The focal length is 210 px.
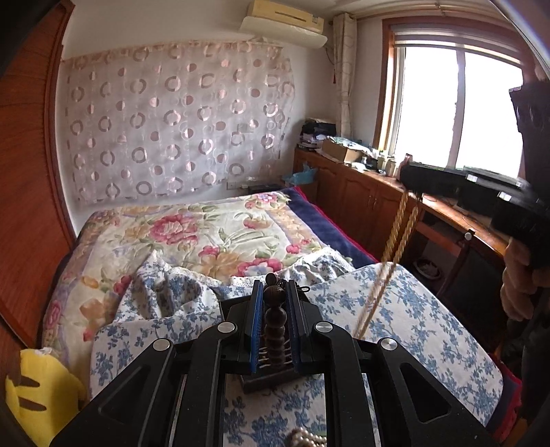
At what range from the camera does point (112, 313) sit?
523mm

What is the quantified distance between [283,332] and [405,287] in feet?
1.353

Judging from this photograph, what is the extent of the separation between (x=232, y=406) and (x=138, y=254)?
859mm

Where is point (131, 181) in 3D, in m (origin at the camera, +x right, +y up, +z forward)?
(-1.332, 0.491, 1.589)

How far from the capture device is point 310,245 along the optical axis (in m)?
1.014

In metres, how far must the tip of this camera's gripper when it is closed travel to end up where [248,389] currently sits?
0.171

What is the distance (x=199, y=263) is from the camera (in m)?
0.816

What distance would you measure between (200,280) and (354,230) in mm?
1359

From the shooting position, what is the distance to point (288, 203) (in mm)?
1404

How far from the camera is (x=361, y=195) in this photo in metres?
1.540

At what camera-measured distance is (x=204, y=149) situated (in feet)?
5.876

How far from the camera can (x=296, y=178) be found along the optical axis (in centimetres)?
183.7

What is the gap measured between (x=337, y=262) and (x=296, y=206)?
1.906 ft

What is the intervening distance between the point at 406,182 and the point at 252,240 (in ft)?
3.033

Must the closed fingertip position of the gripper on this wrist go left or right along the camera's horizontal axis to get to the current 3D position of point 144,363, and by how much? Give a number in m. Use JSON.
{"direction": "left", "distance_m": 0.045}

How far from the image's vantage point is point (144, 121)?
4.558 ft

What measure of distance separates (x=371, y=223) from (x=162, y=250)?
1.416 meters

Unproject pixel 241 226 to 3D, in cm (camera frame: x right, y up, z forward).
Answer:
(-18.0, 3.9, 112.4)

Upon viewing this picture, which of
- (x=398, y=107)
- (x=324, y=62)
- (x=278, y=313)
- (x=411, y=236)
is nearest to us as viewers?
(x=278, y=313)

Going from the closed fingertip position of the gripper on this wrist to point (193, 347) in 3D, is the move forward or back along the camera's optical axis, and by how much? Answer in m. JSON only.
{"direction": "back", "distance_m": 0.062}

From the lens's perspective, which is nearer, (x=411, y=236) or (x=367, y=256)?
(x=367, y=256)

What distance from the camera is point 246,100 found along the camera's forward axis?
168.8cm

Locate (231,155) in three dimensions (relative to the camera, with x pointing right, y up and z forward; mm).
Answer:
(-425, 761, 1937)

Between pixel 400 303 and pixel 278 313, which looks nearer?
pixel 278 313

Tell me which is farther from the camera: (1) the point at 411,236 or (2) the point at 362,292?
(1) the point at 411,236

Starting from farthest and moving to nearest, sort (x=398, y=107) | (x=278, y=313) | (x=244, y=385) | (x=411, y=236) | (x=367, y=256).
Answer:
(x=398, y=107) > (x=411, y=236) > (x=367, y=256) > (x=244, y=385) > (x=278, y=313)

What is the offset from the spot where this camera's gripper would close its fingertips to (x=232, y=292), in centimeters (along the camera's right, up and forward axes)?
(-13.1, -14.8, 50.8)
